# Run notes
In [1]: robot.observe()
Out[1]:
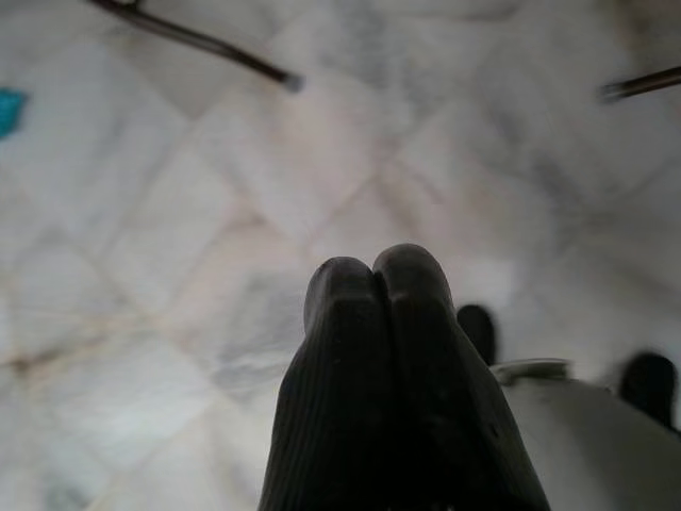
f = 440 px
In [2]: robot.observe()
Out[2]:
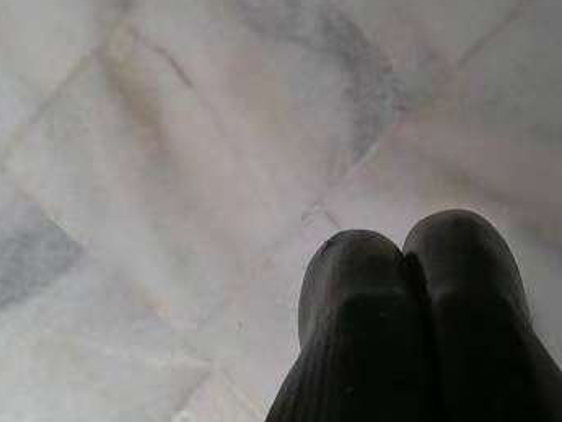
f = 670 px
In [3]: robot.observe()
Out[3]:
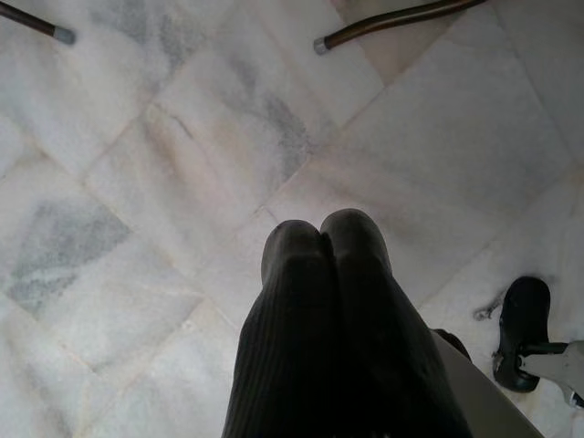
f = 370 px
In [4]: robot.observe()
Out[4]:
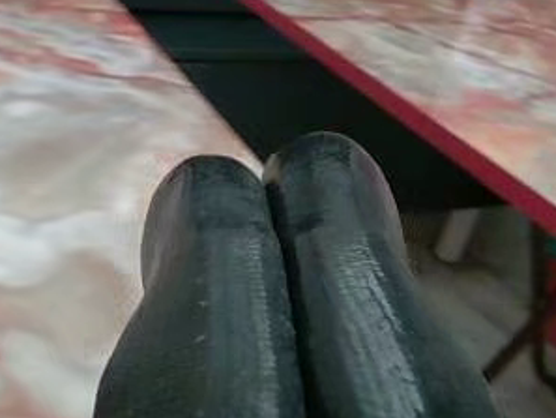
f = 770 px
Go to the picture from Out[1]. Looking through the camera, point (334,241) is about 671 mm away.
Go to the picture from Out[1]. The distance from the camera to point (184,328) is 703 mm.
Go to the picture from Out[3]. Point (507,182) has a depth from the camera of 646 mm.
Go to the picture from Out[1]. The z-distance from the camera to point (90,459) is 748 mm.
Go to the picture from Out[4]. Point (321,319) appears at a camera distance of 68 mm.
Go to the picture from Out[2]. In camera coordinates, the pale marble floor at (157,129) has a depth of 703 mm.
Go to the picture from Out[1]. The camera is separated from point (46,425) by 770 mm.
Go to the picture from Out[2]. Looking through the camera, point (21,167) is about 730 mm away.
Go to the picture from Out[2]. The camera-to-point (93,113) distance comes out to 718 mm.
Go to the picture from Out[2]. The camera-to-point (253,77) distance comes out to 687 mm.
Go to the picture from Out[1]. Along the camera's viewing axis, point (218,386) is 689 mm out.
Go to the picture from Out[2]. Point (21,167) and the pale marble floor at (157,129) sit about 152 mm from each other.
